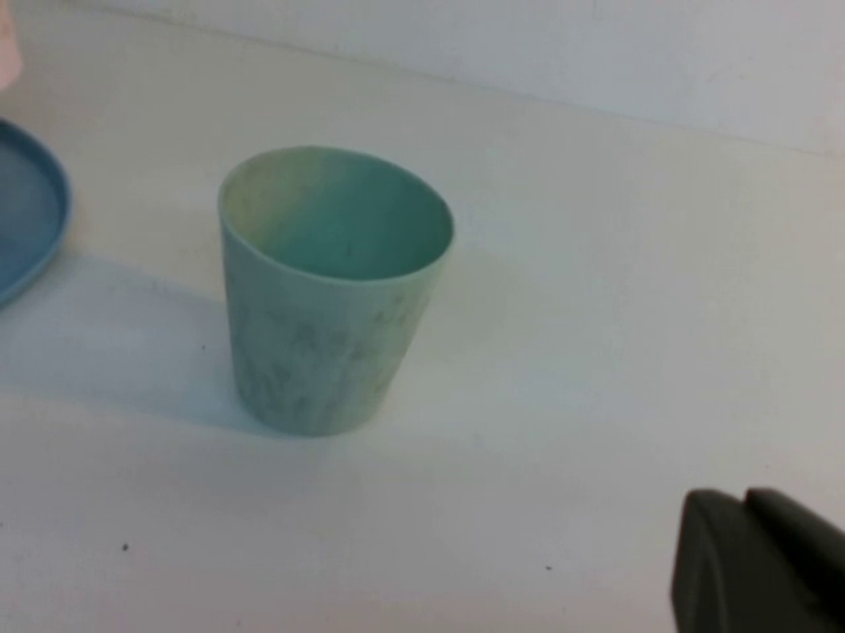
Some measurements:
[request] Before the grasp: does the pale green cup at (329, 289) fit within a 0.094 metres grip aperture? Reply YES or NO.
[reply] YES
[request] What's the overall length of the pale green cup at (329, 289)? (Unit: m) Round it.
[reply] about 0.11 metres
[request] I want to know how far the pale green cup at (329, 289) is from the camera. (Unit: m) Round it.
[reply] about 0.24 metres
